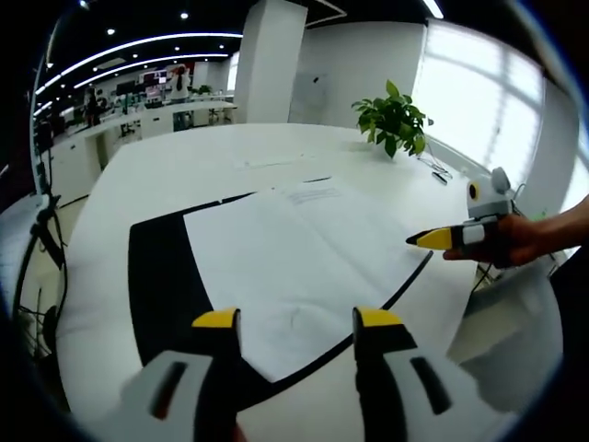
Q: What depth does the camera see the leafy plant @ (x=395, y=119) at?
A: The camera is 72 centimetres from the leafy plant @ (x=395, y=119).
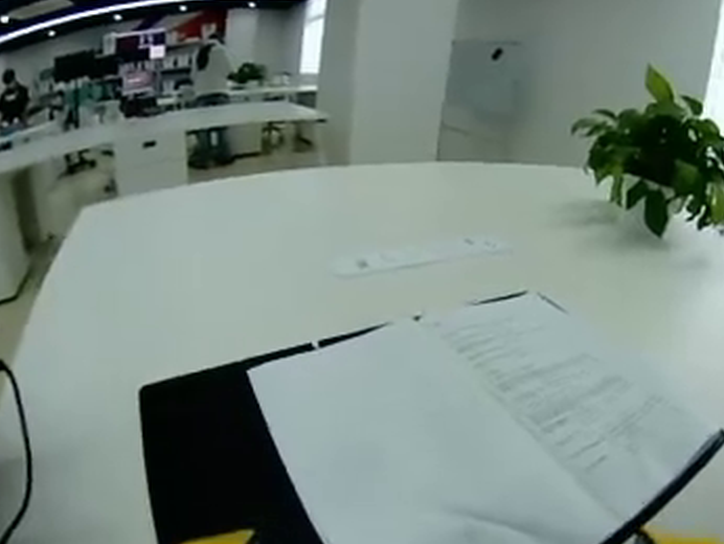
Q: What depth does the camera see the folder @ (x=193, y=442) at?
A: The camera is 32 centimetres from the folder @ (x=193, y=442).
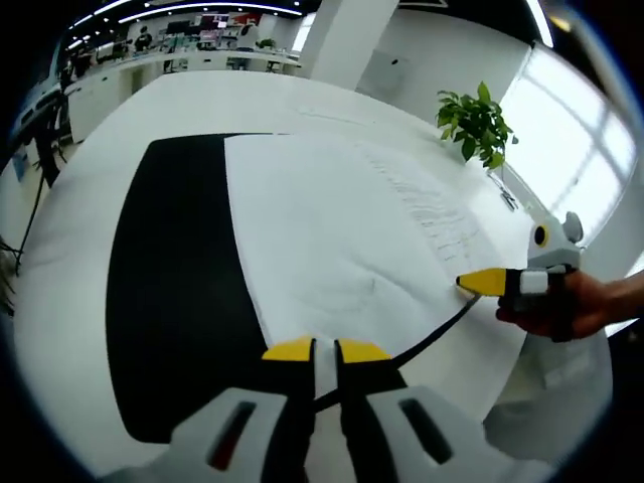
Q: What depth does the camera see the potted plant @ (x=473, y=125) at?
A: The camera is 59 centimetres from the potted plant @ (x=473, y=125).
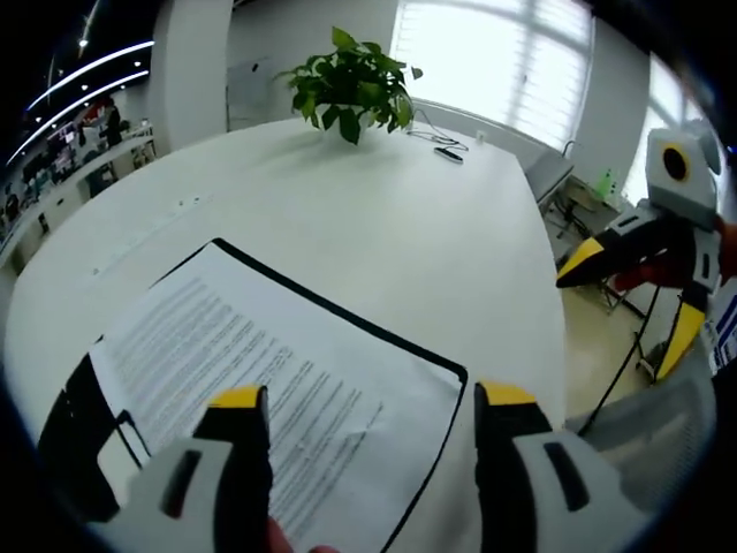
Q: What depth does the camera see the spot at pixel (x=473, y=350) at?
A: The camera is 20 centimetres from the spot at pixel (x=473, y=350).
